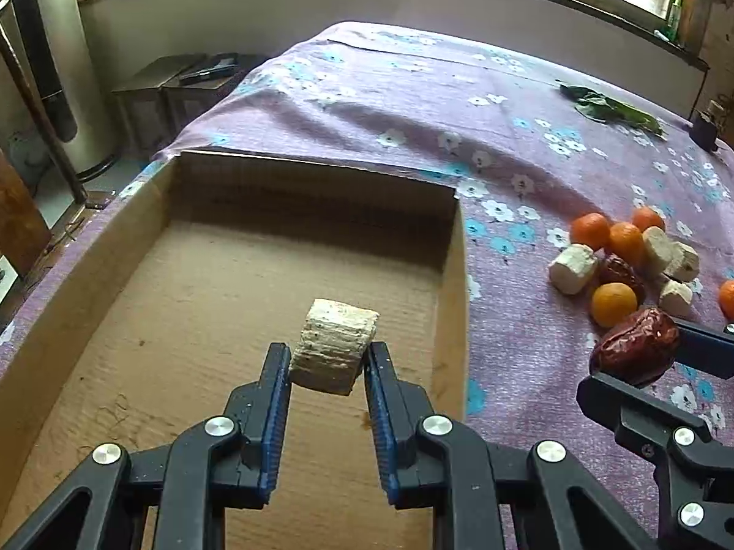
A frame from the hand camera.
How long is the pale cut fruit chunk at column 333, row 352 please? 0.028 m
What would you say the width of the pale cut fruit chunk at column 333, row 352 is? 0.019 m
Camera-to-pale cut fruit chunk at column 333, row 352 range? 0.106 m
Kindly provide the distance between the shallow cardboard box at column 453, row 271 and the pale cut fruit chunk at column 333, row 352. 0.126 m
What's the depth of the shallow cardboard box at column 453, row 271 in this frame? 0.209 m
